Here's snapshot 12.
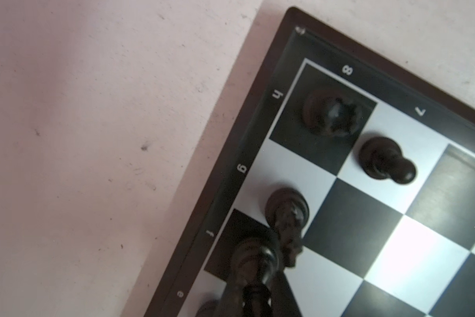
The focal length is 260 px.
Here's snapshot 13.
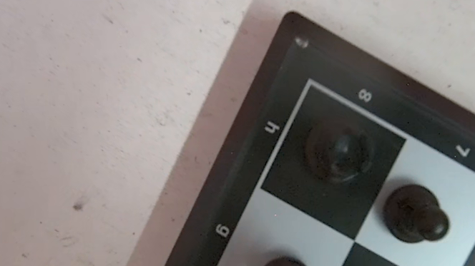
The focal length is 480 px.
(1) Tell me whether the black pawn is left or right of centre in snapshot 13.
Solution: right
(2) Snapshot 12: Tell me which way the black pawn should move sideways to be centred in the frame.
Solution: left
